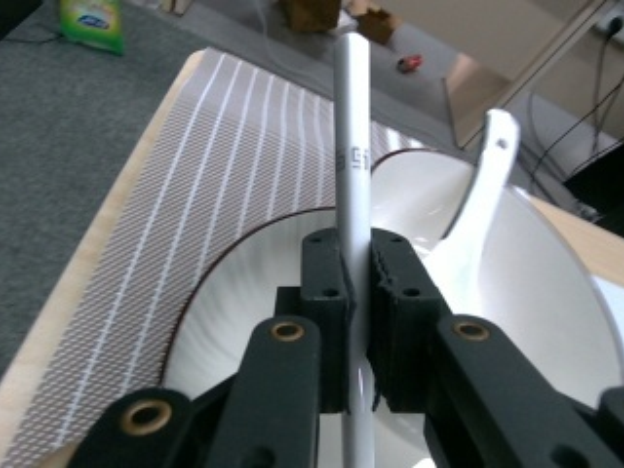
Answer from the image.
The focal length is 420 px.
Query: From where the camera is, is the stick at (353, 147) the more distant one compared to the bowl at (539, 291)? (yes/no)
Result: No
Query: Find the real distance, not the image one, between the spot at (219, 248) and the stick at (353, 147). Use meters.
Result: 0.113 m
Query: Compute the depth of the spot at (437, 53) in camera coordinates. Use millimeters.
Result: 2273 mm
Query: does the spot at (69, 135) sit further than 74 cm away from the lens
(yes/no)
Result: Yes
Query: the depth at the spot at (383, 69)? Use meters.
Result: 1.903 m
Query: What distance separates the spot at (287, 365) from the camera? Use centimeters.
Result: 6.2 cm
